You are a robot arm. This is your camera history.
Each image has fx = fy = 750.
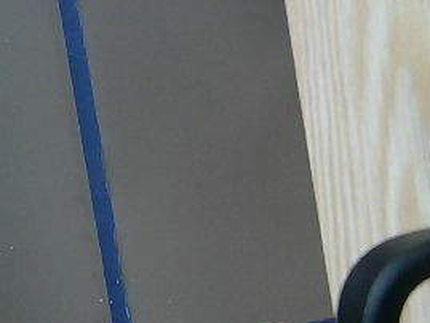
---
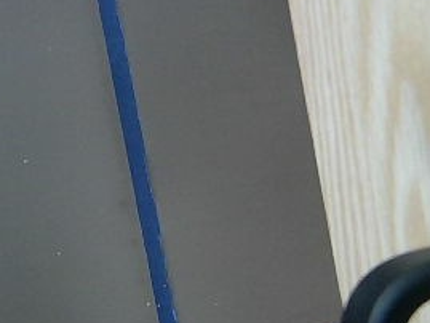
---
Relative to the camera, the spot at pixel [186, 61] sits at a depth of 15.0 inches.
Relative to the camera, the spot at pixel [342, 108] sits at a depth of 9.6 inches.
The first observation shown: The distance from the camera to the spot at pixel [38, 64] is 14.3 inches.
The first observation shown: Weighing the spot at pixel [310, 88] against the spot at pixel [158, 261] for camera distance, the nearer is the spot at pixel [310, 88].
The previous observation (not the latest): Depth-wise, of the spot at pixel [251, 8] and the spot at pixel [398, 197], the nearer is the spot at pixel [398, 197].
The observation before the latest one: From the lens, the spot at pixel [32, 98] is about 14.3 inches away.
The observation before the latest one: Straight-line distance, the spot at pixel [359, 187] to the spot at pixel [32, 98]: 7.2 inches.
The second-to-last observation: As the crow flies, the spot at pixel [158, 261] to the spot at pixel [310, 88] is 5.7 inches.
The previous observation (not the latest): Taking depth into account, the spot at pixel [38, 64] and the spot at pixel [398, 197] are 8.1 inches apart.
